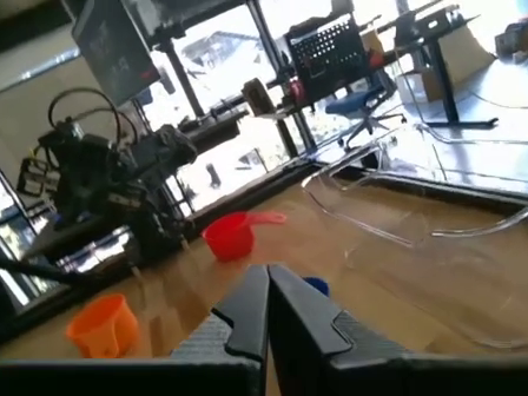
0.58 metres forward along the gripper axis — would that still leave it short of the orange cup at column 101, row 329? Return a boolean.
false
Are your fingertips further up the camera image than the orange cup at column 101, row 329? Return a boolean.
true
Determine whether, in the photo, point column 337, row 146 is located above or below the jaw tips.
above
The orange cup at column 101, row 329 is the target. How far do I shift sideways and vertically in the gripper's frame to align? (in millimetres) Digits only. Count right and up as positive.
[-175, -248]
